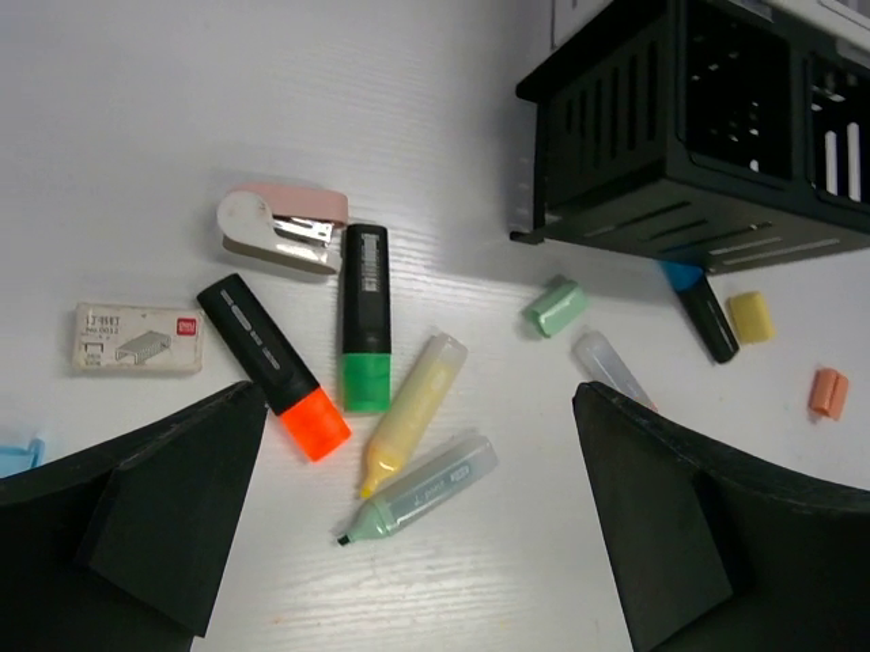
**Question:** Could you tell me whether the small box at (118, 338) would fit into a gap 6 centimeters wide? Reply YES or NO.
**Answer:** YES

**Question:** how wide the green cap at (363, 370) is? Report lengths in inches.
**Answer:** Around 1.0 inches, I'd say.

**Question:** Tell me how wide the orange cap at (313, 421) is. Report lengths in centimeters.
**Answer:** roughly 2.6 centimeters

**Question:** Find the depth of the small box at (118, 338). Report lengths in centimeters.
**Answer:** That's 24.1 centimeters.

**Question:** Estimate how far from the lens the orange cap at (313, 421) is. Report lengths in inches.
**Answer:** Its depth is about 10.8 inches.

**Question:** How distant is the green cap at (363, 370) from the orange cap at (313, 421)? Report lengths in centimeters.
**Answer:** 3.7 centimeters or so.

